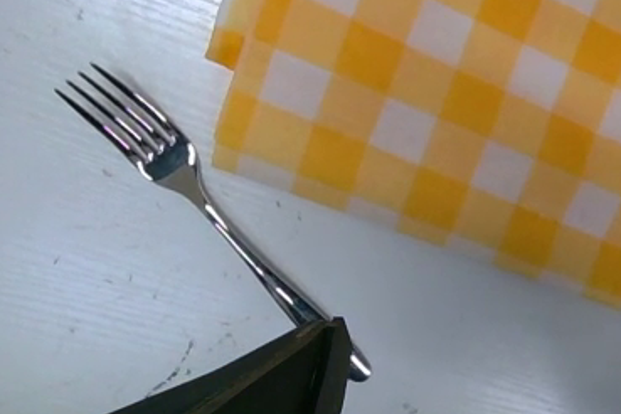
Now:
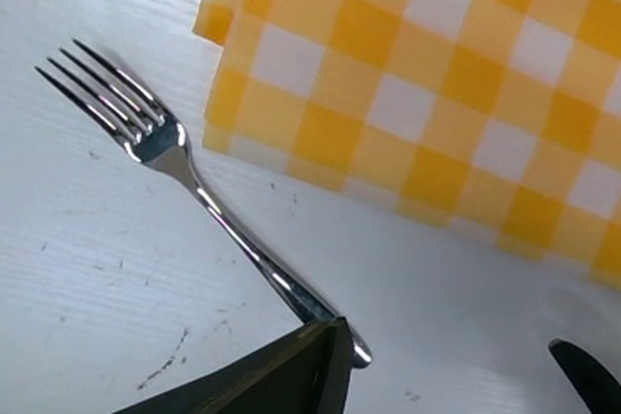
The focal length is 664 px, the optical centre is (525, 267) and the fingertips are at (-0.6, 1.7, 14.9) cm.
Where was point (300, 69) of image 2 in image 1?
[307, 93]
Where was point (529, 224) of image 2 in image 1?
[525, 243]
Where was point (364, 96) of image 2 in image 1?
[367, 119]
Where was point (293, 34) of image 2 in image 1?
[301, 59]
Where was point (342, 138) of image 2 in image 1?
[346, 159]
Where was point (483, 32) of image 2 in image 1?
[483, 59]
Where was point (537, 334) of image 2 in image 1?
[532, 349]
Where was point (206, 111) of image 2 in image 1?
[215, 132]
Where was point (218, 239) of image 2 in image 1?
[224, 254]
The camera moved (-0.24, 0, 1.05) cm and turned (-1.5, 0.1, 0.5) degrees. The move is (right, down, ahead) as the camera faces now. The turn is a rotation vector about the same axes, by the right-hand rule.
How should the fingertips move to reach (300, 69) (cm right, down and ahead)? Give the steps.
Match in image 1: (307, 93)
Lens distortion: small
With the camera's turn undone = (307, 93) rotated by (1.5, -0.1, -0.5) degrees = (303, 76)
Parallax in y = 76 - 69 = 7 px, too small to triangulate
Depth by eye ≈ 28.7 cm
Right of the camera = (x - centre x) * depth / focal length = (300 - 525) * 28.7 / 664 = -9.7 cm
Down from the camera = (y - centre y) * depth / focal length = (69 - 267) * 28.7 / 664 = -8.6 cm
From the fingertips = (right, down, depth) - fingertips = (-9.7, -8.6, 28.7) - (-0.6, 1.7, 14.9) = (-9.1, -10.3, 13.8) cm
Between the fingers? no
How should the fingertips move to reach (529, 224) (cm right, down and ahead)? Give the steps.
Match in image 1: (525, 243)
Lens distortion: small
With the camera's turn undone = (525, 243) rotated by (1.5, -0.1, -0.5) degrees = (524, 226)
Parallax in x = 524 - 529 = -5 px, too small to triangulate
Depth by eye ≈ 33.2 cm
Right of the camera = (x - centre x) * depth / focal length = (529 - 525) * 33.2 / 664 = 0.2 cm
Down from the camera = (y - centre y) * depth / focal length = (224 - 267) * 33.2 / 664 = -2.2 cm
From the fingertips = (right, down, depth) - fingertips = (0.2, -2.2, 33.2) - (-0.6, 1.7, 14.9) = (0.8, -3.9, 18.3) cm
Between the fingers? no
